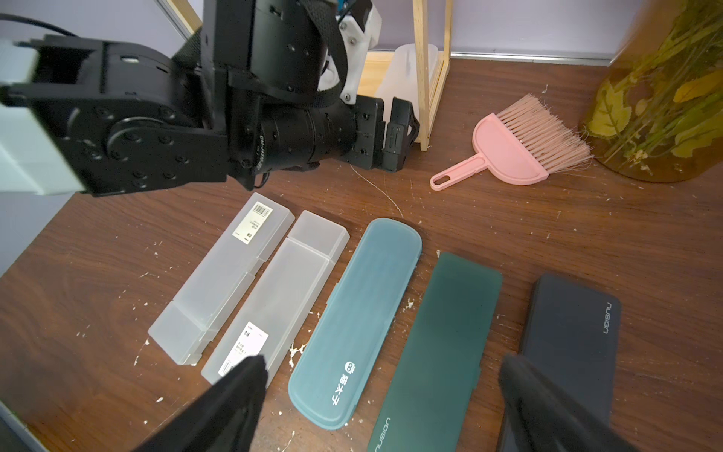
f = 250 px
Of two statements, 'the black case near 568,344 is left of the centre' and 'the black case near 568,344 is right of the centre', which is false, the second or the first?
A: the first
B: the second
A: the first
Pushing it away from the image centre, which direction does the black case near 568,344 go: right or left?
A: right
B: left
A: right
